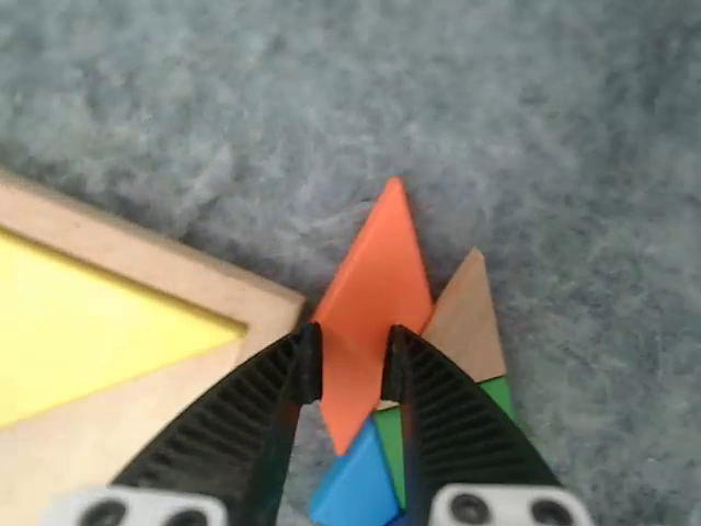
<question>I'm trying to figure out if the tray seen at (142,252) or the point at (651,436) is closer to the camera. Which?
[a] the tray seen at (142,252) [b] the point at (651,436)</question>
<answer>[a]</answer>
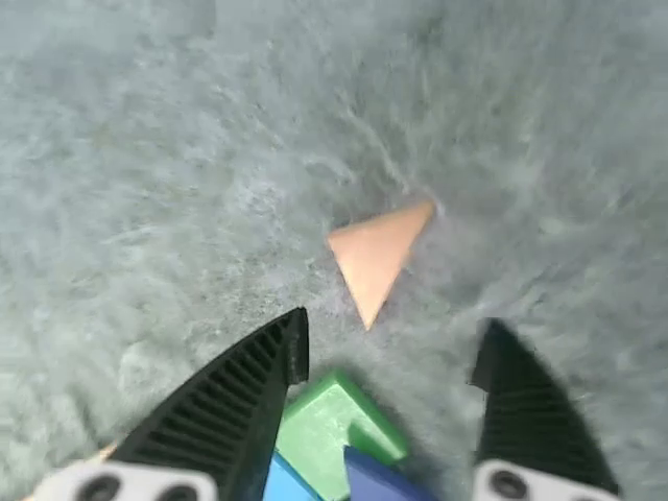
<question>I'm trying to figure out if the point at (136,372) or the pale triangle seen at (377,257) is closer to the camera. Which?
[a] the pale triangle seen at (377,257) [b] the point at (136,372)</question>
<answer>[a]</answer>
